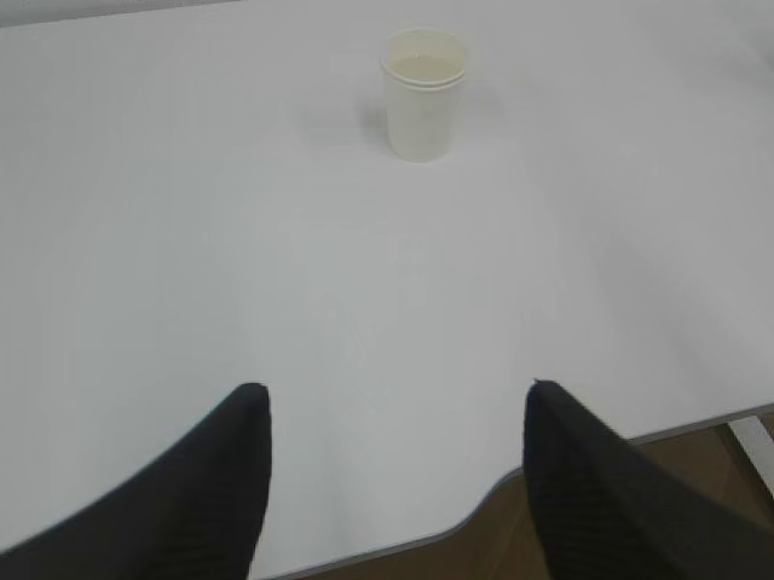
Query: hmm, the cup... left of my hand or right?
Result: right
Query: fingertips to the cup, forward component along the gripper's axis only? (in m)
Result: 0.423 metres
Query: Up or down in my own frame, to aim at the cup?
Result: up
